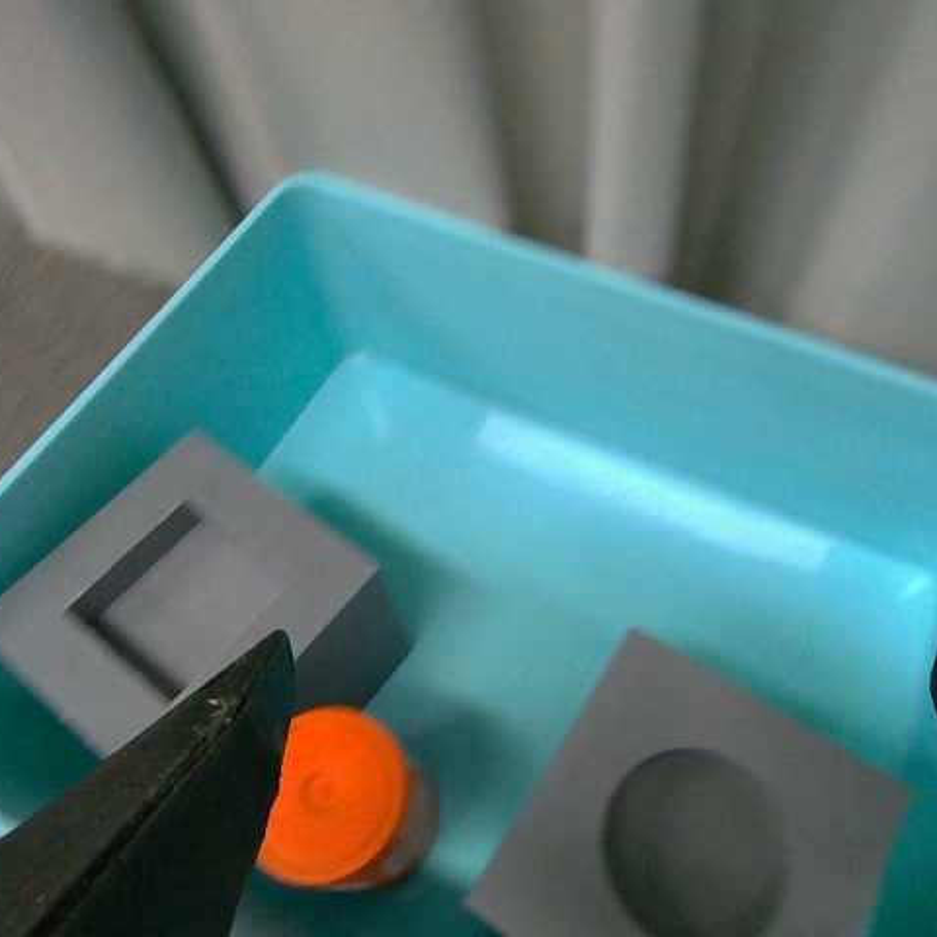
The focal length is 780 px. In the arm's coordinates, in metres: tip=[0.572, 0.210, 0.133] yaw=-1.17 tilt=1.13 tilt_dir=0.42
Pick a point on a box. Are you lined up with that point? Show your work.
Box: at (574, 453)
Going straight down, the gripper lands at: (575, 835)
Gap right in the picture: about 0.004 m
Gap up in the picture: about 0.175 m
Picture right, in the arm's axes = (cos(yaw), sin(yaw)) = (cos(-1.17), sin(-1.17)) = (0.390, -0.921)
Picture up, in the arm's axes = (-sin(yaw), cos(yaw)) = (0.921, 0.390)
Move = gap right * picture right + gap up * picture up = 0.004 * (0.390, -0.921) + 0.175 * (0.921, 0.390) = (0.163, 0.065) m
Target = tip + move = (0.572, 0.210) + (0.163, 0.065) = (0.735, 0.275) m
Length of the move = sqrt(0.163^2 + 0.065^2) = 0.175 m
Lined up (within 0.02 m)? 0.175 >= 0.02, so no
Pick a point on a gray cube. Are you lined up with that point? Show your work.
Gray cube: at (196, 561)
Going straight down, the gripper lands at: (575, 835)
Gap right in the picture: about -0.127 m
Gap up in the picture: about 0.085 m
Picture right, in the arm's axes = (cos(yaw), sin(yaw)) = (cos(-1.17), sin(-1.17)) = (0.390, -0.921)
Picture up, in the arm's axes = (-sin(yaw), cos(yaw)) = (0.921, 0.390)
Move = gap right * picture right + gap up * picture up = -0.127 * (0.390, -0.921) + 0.085 * (0.921, 0.390) = (0.029, 0.150) m
Target = tip + move = (0.572, 0.210) + (0.029, 0.150) = (0.601, 0.360) m
Length of the move = sqrt(0.029^2 + 0.150^2) = 0.153 m
Lined up (within 0.02 m)? 0.153 >= 0.02, so no
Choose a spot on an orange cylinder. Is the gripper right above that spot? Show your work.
Orange cylinder: at (352, 820)
Going straight down, the gripper lands at: (575, 835)
Gap right in the picture: about -0.060 m
Gap up in the picture: about 0.003 m
Picture right, in the arm's axes = (cos(yaw), sin(yaw)) = (cos(-1.17), sin(-1.17)) = (0.390, -0.921)
Picture up, in the arm's axes = (-sin(yaw), cos(yaw)) = (0.921, 0.390)
Move = gap right * picture right + gap up * picture up = -0.060 * (0.390, -0.921) + 0.003 * (0.921, 0.390) = (-0.021, 0.056) m
Target = tip + move = (0.572, 0.210) + (-0.021, 0.056) = (0.551, 0.266) m
Length of the move = sqrt((-0.021)^2 + 0.056^2) = 0.060 m
Lined up (within 0.02 m)? 0.060 >= 0.02, so no
